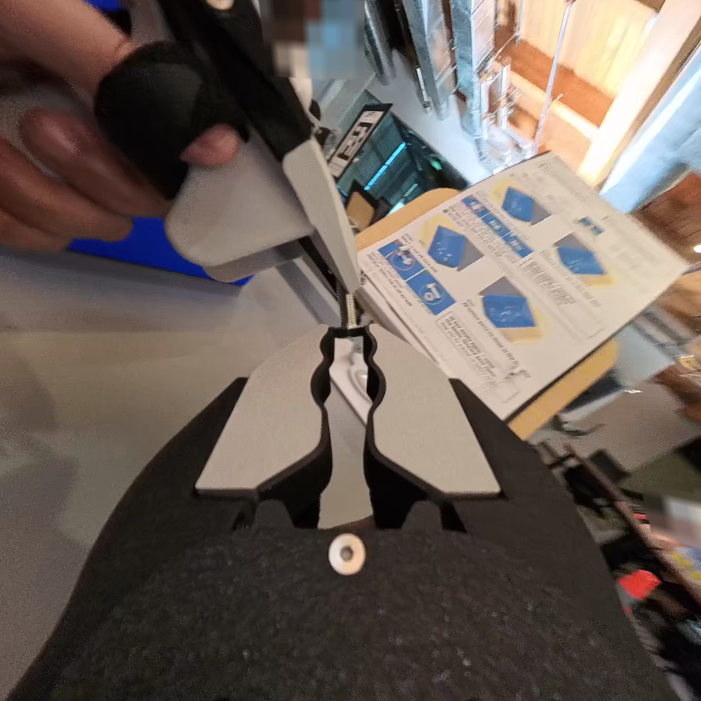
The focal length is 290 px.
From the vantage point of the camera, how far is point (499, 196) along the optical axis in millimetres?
446

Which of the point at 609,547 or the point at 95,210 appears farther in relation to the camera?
the point at 609,547

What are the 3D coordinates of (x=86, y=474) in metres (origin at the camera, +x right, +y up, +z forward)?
(-0.143, -0.068, 0.160)

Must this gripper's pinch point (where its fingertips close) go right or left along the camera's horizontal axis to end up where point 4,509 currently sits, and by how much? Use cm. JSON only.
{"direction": "left", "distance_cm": 15.3}

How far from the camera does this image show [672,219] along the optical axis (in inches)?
143.45

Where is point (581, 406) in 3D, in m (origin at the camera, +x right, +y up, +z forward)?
(3.654, -0.885, 4.647)

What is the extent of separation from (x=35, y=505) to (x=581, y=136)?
5506 millimetres

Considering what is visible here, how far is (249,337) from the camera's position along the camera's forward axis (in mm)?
359

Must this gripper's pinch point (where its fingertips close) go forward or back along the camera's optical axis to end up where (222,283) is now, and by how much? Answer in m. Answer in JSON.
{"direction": "forward", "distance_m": 0.257}

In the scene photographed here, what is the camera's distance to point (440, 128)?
16.102 feet

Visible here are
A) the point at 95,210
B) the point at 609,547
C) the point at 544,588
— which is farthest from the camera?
the point at 609,547

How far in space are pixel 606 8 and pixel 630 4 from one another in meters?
0.358

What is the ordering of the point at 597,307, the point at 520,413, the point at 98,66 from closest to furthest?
1. the point at 98,66
2. the point at 520,413
3. the point at 597,307

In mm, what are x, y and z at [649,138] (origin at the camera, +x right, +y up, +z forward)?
(2130, 1512, 2094)

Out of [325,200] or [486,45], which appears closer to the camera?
[325,200]

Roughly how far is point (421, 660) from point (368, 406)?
1.375 feet

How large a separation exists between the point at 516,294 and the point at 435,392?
368 millimetres

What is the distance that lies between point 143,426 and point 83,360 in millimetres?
61

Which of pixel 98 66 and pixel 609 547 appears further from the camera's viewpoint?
pixel 609 547

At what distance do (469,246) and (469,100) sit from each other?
496.5 cm

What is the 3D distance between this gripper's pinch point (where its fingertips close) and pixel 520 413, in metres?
0.293

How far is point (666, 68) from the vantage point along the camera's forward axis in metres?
1.944

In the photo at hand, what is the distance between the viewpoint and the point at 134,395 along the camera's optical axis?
0.208 metres

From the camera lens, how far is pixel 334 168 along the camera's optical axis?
3.805ft

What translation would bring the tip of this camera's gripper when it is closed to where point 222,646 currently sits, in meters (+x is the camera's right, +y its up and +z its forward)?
(-0.017, -0.050, -0.104)

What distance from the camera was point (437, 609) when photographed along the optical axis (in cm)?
4.3

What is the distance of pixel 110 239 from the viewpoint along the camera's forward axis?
12.6 centimetres
